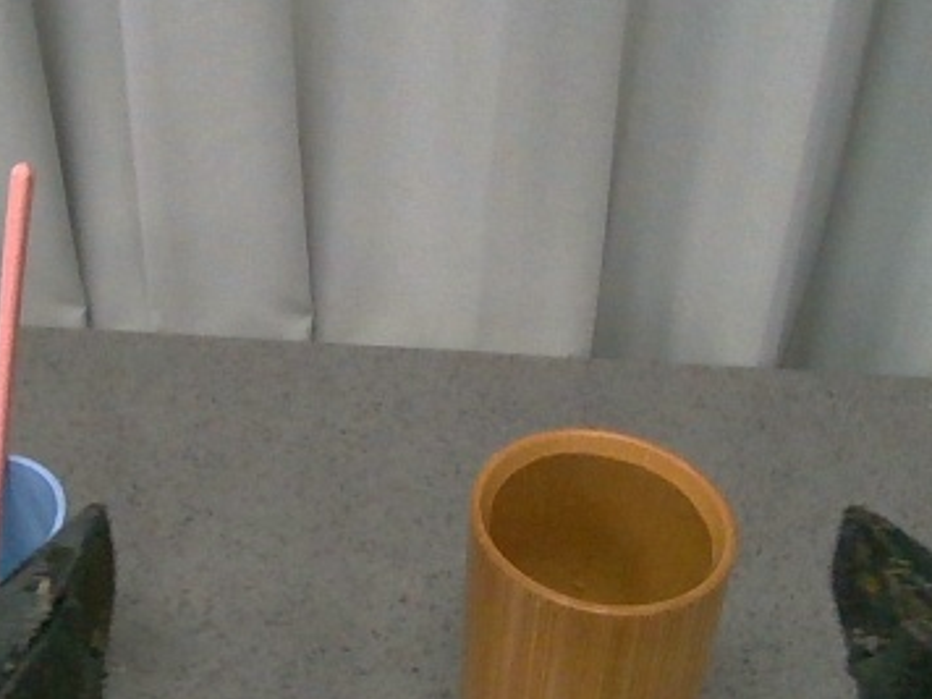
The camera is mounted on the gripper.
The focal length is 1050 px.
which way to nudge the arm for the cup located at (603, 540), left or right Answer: Right.
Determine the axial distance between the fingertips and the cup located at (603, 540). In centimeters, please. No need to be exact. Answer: 20cm.
